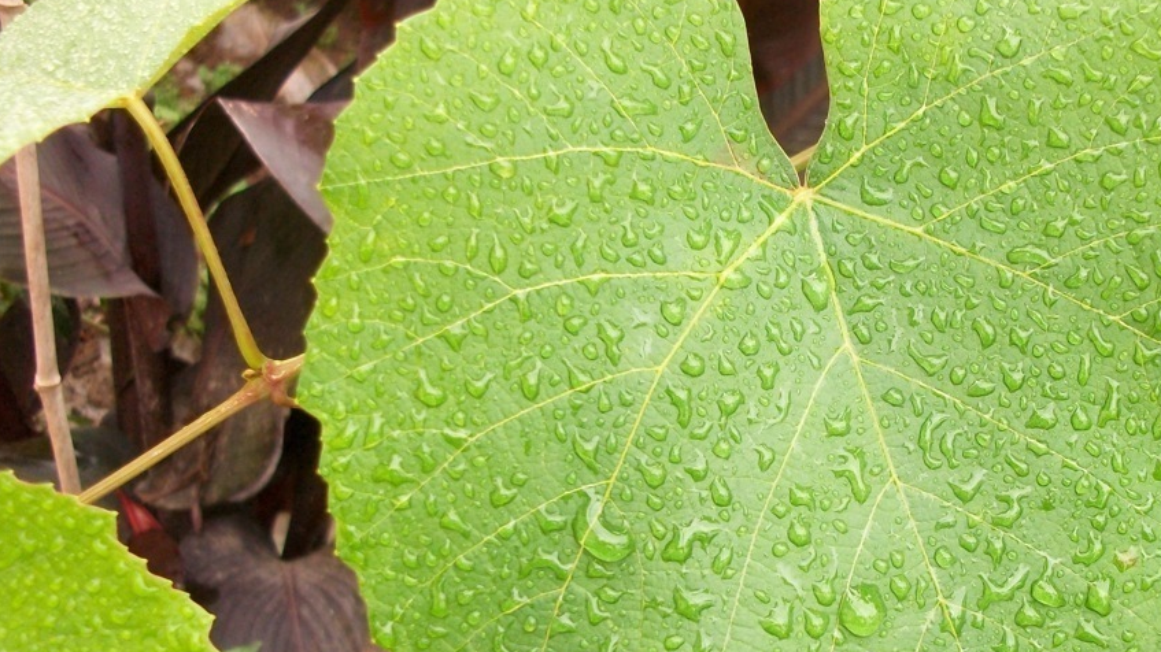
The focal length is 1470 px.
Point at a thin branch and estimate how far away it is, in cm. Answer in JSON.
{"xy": [196, 229], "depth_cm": 23.0}
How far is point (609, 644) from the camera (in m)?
0.21
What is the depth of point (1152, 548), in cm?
21.2
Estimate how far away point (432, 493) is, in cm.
20.4
